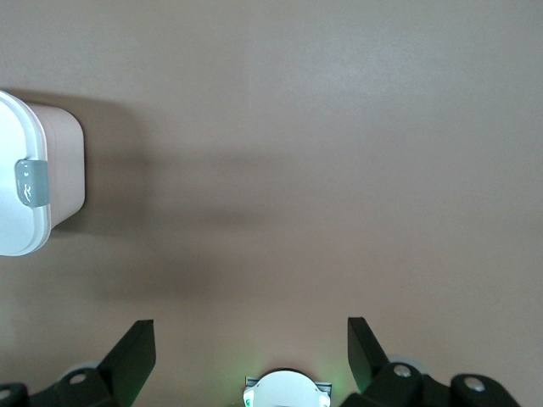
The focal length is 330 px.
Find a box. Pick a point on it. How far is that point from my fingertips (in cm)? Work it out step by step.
Where the fingertips would meet: pixel (251, 324), depth ≈ 16.4 cm
Box: pixel (51, 182), depth ≈ 47.6 cm
Ahead = object depth - fingertip depth = 47.6 - 16.4 = 31.2 cm
Right of the fingertips ≈ -31.4 cm
Down from the fingertips ≈ -9.2 cm
Distance = √(ahead² + right² + down²) = √(31.2² + (-31.4)² + (-9.2)²) = 45.2 cm
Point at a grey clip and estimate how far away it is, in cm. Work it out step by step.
Location: (30, 182)
Opposite edges: (30, 160), (33, 206)
Apparent span = √((33 - 30)² + (206 - 160)²) = 46 px
Actual span ≈ 6.4 cm
Distance = focal length · actual span / apparent span = 330 · 6.4 / 46 = 45.9 cm
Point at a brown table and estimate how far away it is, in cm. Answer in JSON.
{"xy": [321, 153], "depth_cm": 56.6}
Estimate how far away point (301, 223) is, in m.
0.604
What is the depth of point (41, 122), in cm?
44.7
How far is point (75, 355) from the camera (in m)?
0.727
